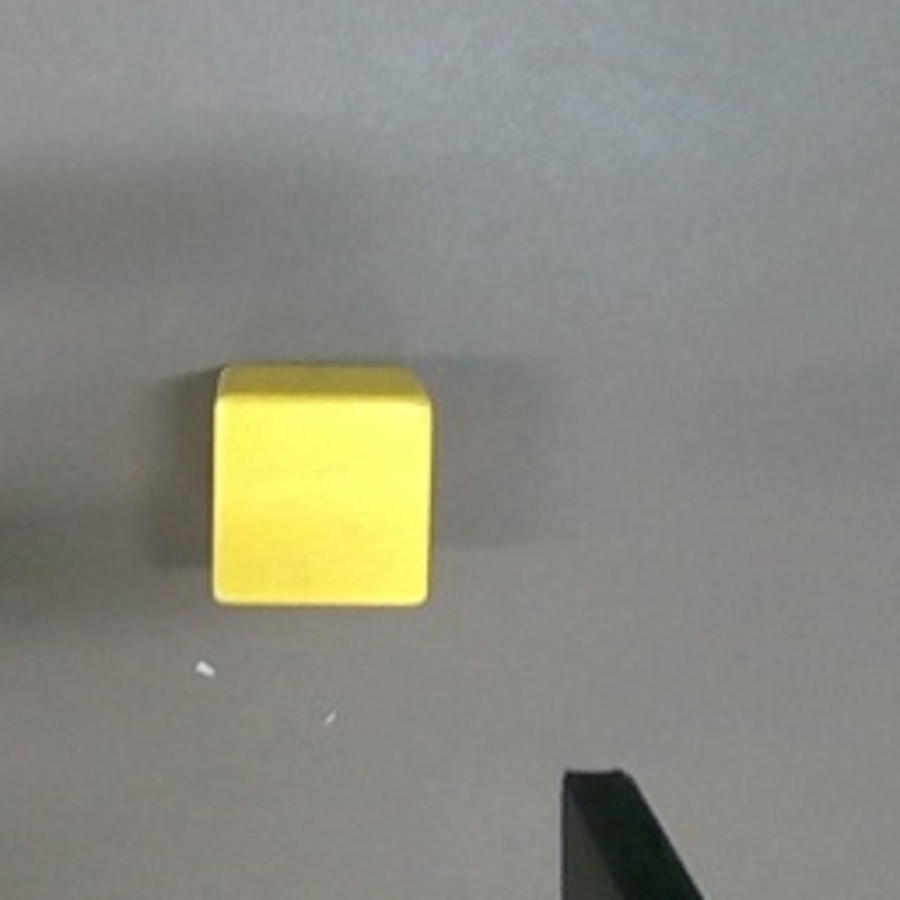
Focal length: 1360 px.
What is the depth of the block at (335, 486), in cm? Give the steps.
Physical size ≈ 5.0 cm
Endpoints: (211, 486), (432, 486)
Size in pixels = 432 - 211 = 221 px
Distance from the camera = focal length * physical size / size in pixels = 1360 * 5.0 / 221 = 30.8 cm
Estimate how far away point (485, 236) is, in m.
0.35
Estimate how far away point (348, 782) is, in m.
0.37
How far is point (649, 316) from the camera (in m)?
0.35
